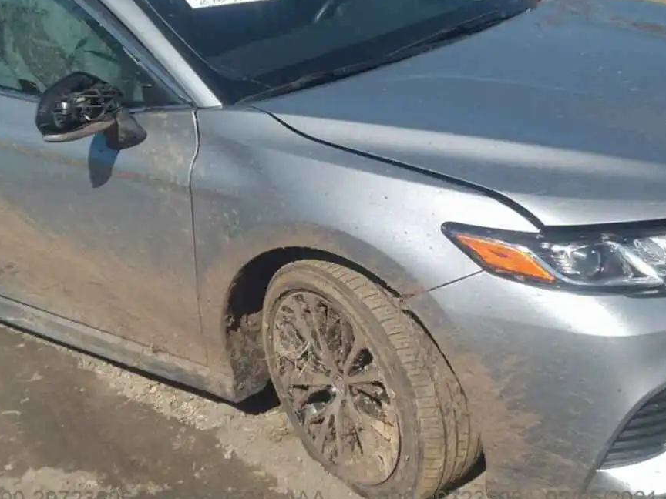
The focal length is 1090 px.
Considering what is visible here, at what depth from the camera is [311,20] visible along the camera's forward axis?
3458mm

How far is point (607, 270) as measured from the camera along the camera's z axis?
246 cm

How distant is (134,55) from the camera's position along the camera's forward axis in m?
3.21

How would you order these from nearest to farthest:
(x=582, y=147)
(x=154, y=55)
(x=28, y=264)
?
(x=582, y=147)
(x=154, y=55)
(x=28, y=264)

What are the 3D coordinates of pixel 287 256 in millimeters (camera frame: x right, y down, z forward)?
(-123, 17, 2952)

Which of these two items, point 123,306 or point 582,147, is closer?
point 582,147

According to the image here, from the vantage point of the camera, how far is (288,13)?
3.46 meters

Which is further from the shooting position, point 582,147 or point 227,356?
point 227,356

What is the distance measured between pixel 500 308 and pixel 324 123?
72 centimetres

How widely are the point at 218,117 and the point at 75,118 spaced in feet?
1.35

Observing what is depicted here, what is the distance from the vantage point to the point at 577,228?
2462mm

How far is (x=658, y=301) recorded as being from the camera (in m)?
2.42

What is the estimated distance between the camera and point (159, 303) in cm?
329

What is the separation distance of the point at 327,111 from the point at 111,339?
1.15m

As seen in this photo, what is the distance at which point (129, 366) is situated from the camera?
11.5 ft

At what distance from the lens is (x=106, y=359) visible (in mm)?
3646

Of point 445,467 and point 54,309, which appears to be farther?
point 54,309

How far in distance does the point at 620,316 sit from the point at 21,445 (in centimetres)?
213

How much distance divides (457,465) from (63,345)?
5.75 feet

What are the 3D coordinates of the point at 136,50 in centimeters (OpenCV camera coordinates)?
(-58, -58, 320)

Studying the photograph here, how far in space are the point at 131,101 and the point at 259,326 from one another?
0.76 meters

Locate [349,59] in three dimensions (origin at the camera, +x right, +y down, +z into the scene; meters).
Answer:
(0.05, -0.57, 3.26)

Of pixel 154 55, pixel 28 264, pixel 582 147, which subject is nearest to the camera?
pixel 582 147
